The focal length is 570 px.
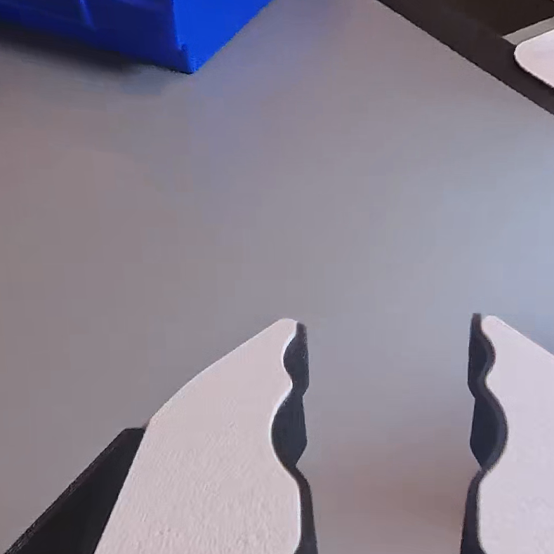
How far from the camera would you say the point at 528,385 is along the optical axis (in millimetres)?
94

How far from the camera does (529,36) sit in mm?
456

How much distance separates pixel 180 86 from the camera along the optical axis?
41.6cm

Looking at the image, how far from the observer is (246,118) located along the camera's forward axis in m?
0.391

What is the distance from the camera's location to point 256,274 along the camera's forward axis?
0.984 ft

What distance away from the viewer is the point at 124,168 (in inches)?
14.27

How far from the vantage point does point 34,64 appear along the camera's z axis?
43.7 cm
